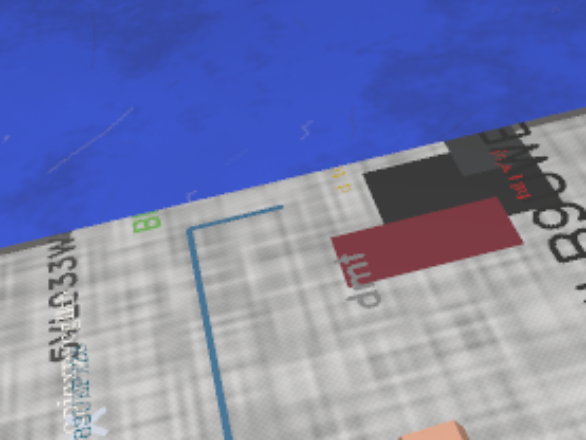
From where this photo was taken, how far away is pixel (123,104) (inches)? 12.2
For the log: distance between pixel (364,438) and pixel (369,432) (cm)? 0.2
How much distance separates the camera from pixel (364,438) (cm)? 20.2
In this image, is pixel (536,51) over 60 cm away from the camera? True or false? false
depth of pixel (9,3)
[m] 0.376
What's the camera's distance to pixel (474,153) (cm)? 26.6
